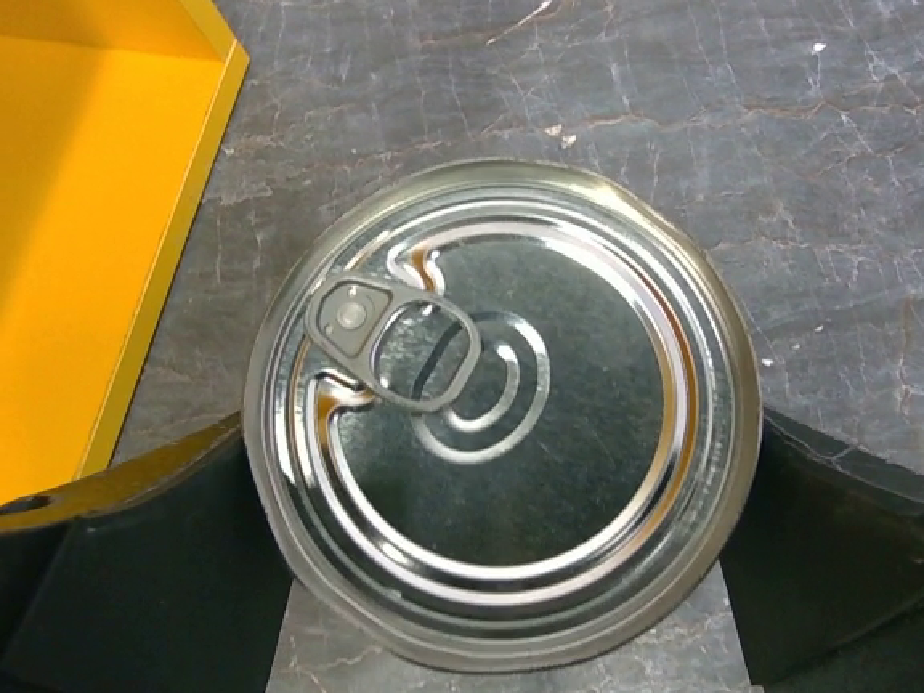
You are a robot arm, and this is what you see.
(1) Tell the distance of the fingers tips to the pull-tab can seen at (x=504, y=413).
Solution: About 2.0 in.
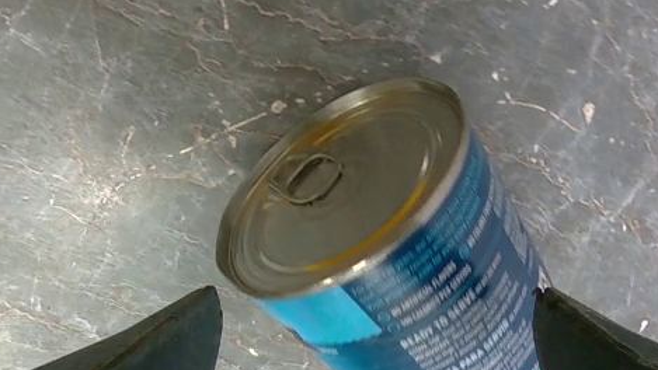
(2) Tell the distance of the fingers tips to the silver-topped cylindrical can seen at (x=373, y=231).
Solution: About 1.0 in.
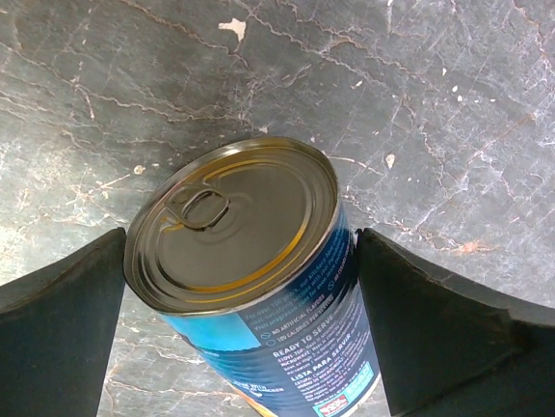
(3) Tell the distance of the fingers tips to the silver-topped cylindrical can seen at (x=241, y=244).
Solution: About 0.8 in.
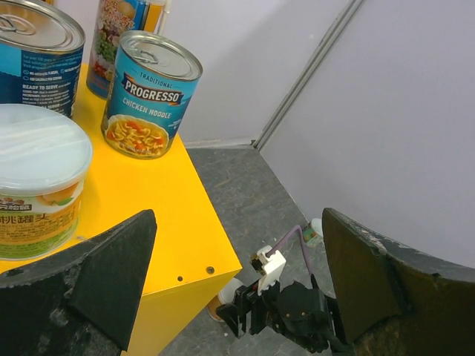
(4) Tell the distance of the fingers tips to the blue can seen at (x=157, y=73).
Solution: About 7.0 in.
